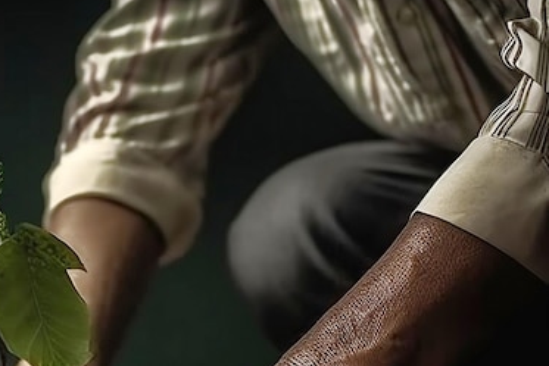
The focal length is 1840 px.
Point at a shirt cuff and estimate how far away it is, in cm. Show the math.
Location: (130, 188)
Endpoints: (58, 159), (202, 219)
Apparent size = sqrt((202 - 58)**2 + (219 - 159)**2) = 156 px
Physical size ~ 13.5 cm
Distance = focal length * physical size / apparent size = 1840 * 13.5 / 156 = 159.2 cm
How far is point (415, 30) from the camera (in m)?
1.517
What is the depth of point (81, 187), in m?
1.572
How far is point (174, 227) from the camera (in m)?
1.619
